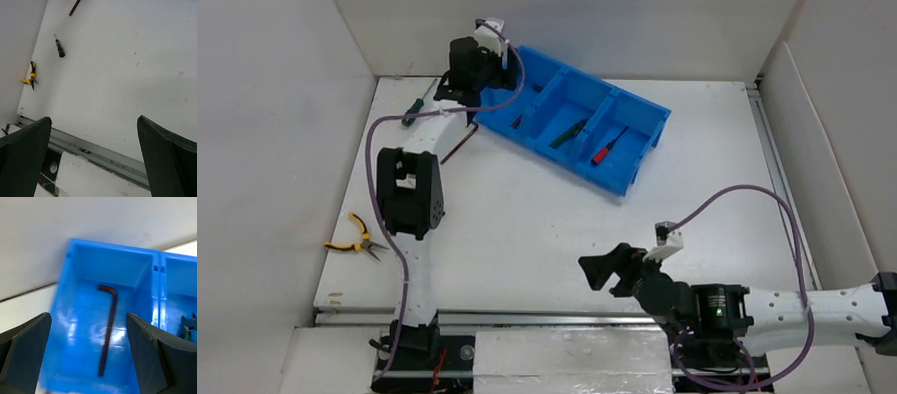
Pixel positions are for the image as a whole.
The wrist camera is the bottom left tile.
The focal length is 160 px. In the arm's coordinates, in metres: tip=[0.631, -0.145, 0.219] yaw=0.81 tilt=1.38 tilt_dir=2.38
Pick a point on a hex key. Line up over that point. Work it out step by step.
Hex key: at (109, 328)
Spot straight below the gripper: (91, 349)
Gap right in the image ≈ 0.035 m
Gap up in the image ≈ 0.039 m
Image right, in the arm's axes = (cos(yaw), sin(yaw)) = (cos(0.81), sin(0.81)) = (0.689, 0.724)
Image up, in the arm's axes = (-sin(yaw), cos(yaw)) = (-0.724, 0.689)
Move = gap right · image right + gap up · image up = 0.035 · (0.689, 0.724) + 0.039 · (-0.724, 0.689) = (-0.004, 0.052) m
Goal = tip + move = (0.631, -0.145) + (-0.004, 0.052) = (0.627, -0.093) m
Length of the move = √((-0.004)² + 0.052²) = 0.052 m
Lined up before the move (within 0.02 m)? 0.052 ≥ 0.02, so no
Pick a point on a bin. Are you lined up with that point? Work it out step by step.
Bin: at (96, 254)
Spot straight below the gripper: (91, 349)
Gap right in the image ≈ 0.011 m
Gap up in the image ≈ 0.140 m
Image right, in the arm's axes = (cos(yaw), sin(yaw)) = (cos(0.81), sin(0.81)) = (0.689, 0.724)
Image up, in the arm's axes = (-sin(yaw), cos(yaw)) = (-0.724, 0.689)
Move = gap right · image right + gap up · image up = 0.011 · (0.689, 0.724) + 0.140 · (-0.724, 0.689) = (-0.094, 0.104) m
Goal = tip + move = (0.631, -0.145) + (-0.094, 0.104) = (0.537, -0.041) m
Length of the move = √((-0.094)² + 0.104²) = 0.140 m
Lined up (within 0.02 m)? 0.140 ≥ 0.02, so no
